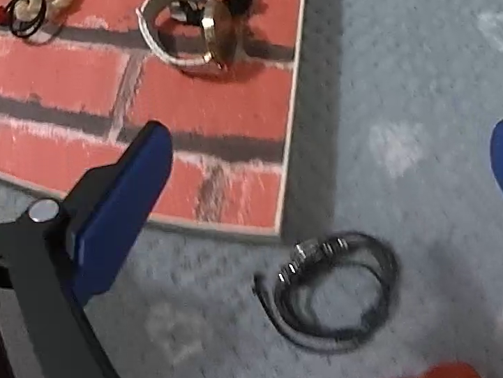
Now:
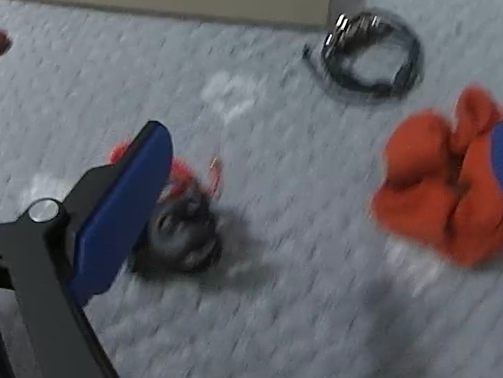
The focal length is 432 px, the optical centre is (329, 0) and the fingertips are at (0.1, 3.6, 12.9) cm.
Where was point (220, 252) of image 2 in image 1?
out of view
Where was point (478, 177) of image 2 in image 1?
out of view
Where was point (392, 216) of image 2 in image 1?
out of view
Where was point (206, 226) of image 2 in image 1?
out of view
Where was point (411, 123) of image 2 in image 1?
out of view
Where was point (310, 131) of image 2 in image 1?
out of view
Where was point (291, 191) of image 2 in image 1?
out of view
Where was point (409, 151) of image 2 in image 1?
out of view
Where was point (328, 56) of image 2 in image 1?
[283, 291]
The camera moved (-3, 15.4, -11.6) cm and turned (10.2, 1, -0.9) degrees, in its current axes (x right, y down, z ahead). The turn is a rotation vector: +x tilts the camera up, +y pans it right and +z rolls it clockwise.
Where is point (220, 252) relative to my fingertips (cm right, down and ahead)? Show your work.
In image 1: out of view, so can't triangulate
Estimated depth ≈ 16.2 cm
Right of the camera ≈ -4.8 cm
Down from the camera ≈ 11.0 cm
Offset = (right, down, depth) − fingertips = (-4.8, 11.0, 16.2) − (0.1, 3.6, 12.9) = (-4.9, 7.4, 3.3) cm
Between the fingers? no
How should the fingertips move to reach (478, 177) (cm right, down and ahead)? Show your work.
In image 1: out of view, so can't triangulate
Estimated depth ≈ 16.7 cm
Right of the camera ≈ 6.4 cm
Down from the camera ≈ 7.6 cm
Offset = (right, down, depth) − fingertips = (6.4, 7.6, 16.7) − (0.1, 3.6, 12.9) = (6.3, 4.0, 3.8) cm
Between the fingers? no
